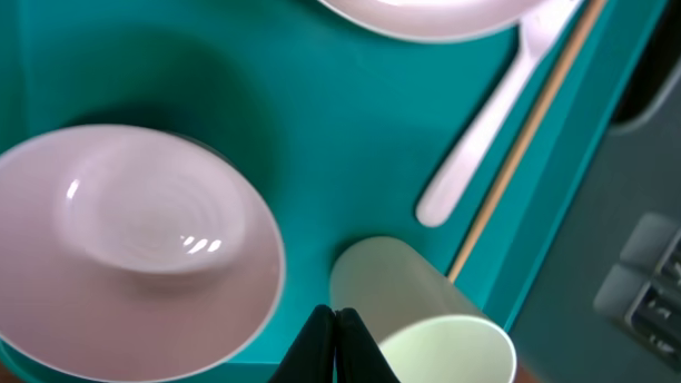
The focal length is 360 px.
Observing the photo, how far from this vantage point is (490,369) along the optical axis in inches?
6.58

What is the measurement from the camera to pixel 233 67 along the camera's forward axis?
16.7 centimetres

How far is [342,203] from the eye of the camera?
20.3 centimetres

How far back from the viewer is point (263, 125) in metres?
0.179

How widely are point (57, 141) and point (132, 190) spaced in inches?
2.02

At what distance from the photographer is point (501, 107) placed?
19.3 centimetres

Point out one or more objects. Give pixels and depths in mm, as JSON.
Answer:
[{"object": "bowl", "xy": [124, 244], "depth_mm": 183}]

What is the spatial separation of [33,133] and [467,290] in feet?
0.856

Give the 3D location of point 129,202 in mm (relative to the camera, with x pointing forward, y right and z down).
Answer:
(176, -104, 5)

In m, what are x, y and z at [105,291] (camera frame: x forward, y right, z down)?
(0.179, -0.119, 0.050)

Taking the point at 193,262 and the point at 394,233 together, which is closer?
the point at 193,262

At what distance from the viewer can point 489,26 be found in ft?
0.539

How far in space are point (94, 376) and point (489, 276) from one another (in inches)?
9.10

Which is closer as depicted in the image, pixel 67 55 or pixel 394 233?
pixel 67 55

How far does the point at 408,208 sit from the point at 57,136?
0.549 feet

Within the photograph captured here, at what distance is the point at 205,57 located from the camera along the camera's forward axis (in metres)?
0.163

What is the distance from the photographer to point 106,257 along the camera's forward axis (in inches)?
7.18

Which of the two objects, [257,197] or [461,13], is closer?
[257,197]
